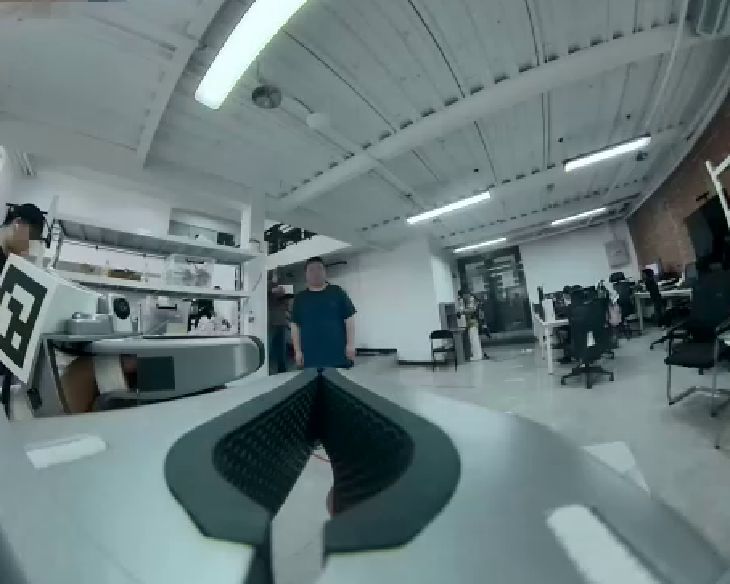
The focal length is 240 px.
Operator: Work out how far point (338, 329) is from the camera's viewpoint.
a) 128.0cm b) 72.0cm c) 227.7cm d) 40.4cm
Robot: c
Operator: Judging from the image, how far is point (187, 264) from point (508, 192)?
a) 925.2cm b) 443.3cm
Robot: b
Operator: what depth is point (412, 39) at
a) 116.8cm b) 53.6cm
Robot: a
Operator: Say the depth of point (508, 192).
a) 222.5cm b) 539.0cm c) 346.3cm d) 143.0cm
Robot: c
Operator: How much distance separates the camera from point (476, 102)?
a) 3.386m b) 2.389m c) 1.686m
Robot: c
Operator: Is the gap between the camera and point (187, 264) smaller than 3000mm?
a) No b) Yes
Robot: b
